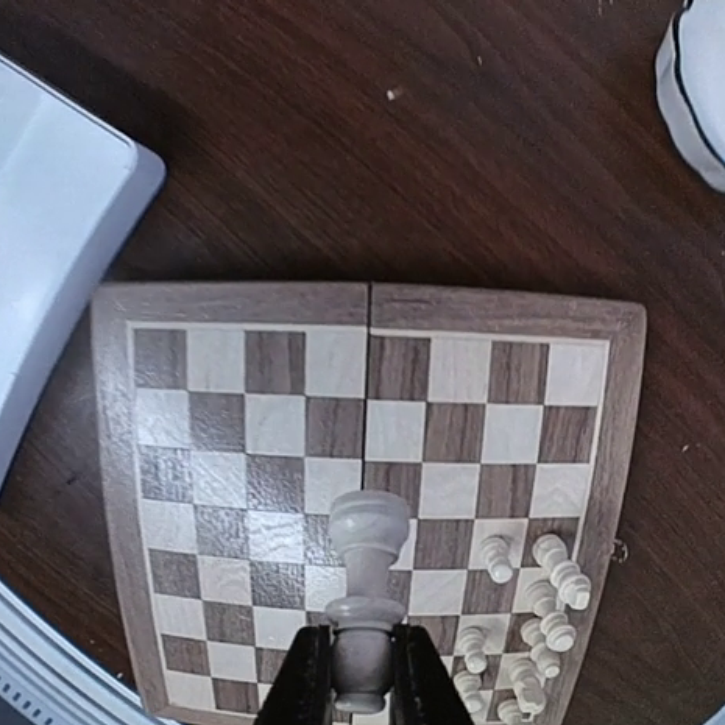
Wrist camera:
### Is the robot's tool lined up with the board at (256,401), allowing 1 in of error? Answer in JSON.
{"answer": false}

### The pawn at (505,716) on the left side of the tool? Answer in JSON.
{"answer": false}

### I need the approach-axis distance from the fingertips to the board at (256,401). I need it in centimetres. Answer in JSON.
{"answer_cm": 16.4}

